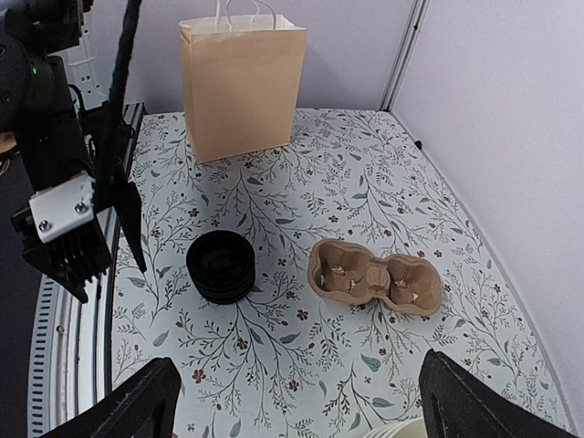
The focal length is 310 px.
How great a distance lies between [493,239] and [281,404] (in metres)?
0.54

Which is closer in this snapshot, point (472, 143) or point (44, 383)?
point (44, 383)

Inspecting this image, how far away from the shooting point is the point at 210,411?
0.32m

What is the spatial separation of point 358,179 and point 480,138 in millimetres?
301

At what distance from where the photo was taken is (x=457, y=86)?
2.085ft

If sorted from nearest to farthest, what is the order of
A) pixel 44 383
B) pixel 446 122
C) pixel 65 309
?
1. pixel 44 383
2. pixel 65 309
3. pixel 446 122

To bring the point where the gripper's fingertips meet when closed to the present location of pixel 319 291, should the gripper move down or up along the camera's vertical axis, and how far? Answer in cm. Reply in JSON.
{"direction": "down", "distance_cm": 4.9}

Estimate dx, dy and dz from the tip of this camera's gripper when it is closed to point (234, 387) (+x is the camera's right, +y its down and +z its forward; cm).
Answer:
(-7.7, 16.4, 25.6)

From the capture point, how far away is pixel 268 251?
496 mm

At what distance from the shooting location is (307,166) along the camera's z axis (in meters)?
0.65

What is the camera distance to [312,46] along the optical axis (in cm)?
74.5

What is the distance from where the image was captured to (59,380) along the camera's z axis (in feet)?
0.98

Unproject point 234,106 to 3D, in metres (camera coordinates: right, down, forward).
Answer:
(-0.109, -0.206, 0.547)

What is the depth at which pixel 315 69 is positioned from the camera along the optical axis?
2.624ft

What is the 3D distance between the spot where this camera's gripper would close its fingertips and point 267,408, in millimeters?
310

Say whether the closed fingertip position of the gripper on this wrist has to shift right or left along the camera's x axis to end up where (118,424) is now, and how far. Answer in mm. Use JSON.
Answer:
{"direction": "left", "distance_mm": 43}

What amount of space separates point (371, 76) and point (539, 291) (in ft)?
2.40

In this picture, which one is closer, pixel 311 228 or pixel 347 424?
pixel 347 424

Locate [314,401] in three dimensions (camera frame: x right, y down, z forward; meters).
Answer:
(0.027, 0.236, 0.351)

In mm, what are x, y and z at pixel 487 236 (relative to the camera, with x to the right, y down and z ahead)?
(428, 44, 593)

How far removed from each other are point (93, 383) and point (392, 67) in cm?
102.5

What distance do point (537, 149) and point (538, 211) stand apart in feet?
0.39

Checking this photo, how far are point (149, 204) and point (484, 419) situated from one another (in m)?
0.56

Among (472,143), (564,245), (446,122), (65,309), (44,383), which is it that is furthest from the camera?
(446,122)

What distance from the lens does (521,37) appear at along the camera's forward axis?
430 millimetres

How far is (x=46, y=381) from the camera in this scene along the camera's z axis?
0.29 m

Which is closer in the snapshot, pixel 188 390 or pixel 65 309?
pixel 188 390
